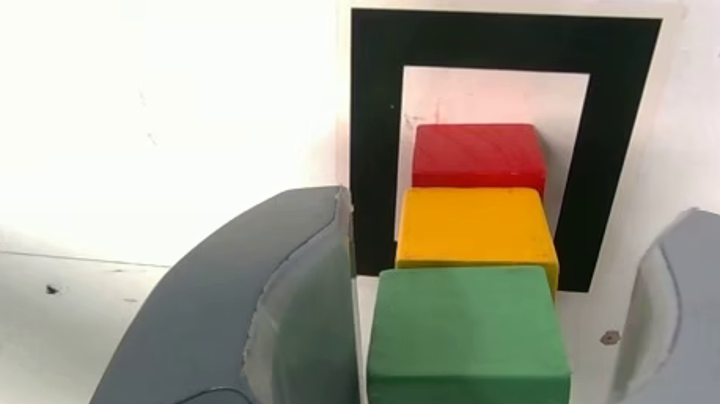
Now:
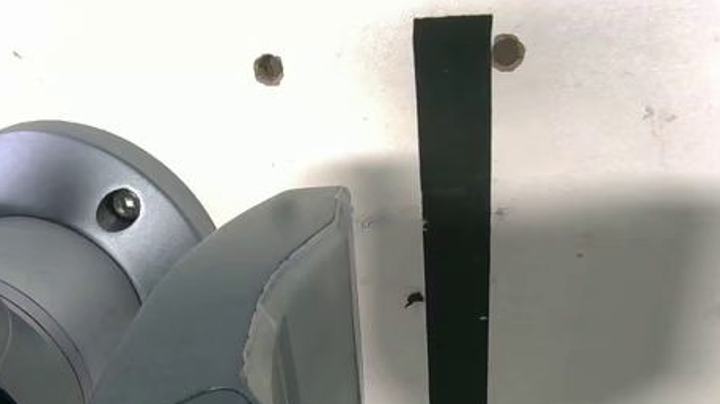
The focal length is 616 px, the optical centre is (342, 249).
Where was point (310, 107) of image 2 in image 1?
out of view
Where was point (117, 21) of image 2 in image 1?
out of view
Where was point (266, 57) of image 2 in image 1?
out of view
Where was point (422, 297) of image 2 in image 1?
out of view
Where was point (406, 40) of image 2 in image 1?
out of view
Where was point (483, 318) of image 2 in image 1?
out of view
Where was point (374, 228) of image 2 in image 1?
out of view
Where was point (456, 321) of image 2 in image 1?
out of view
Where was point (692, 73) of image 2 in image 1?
out of view
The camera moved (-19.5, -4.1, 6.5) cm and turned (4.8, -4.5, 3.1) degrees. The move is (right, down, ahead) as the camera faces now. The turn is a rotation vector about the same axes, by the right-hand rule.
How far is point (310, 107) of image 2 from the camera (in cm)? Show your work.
Match in image 1: out of view, so can't triangulate
Depth by eye ≈ 17.4 cm
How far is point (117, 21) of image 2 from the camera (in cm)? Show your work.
Match in image 1: out of view, so can't triangulate
Depth by eye ≈ 17.2 cm
